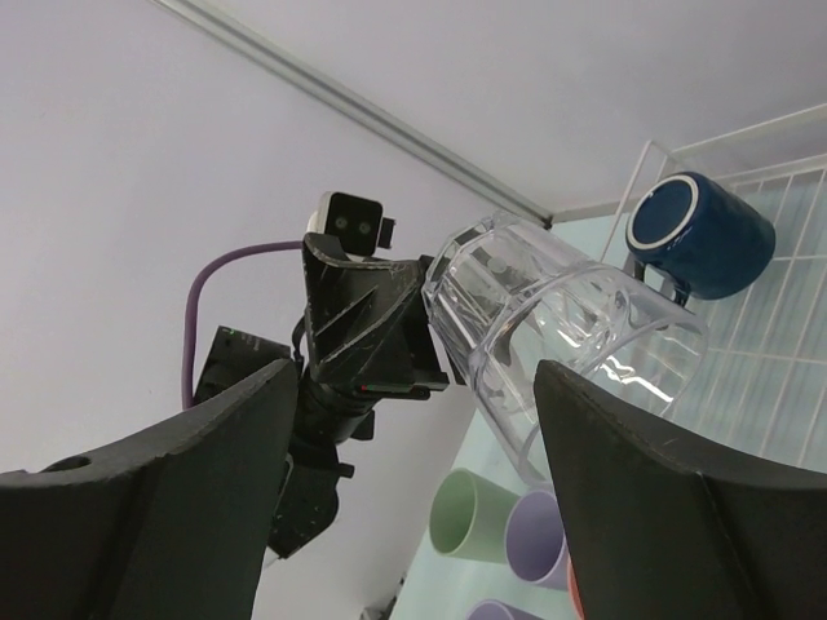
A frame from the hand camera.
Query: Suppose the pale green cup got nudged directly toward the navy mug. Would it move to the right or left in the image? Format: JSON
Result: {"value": "right"}
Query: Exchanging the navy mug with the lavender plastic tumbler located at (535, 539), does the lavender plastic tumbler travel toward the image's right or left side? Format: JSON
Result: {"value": "right"}
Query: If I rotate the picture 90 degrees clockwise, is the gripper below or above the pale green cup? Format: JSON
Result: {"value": "above"}
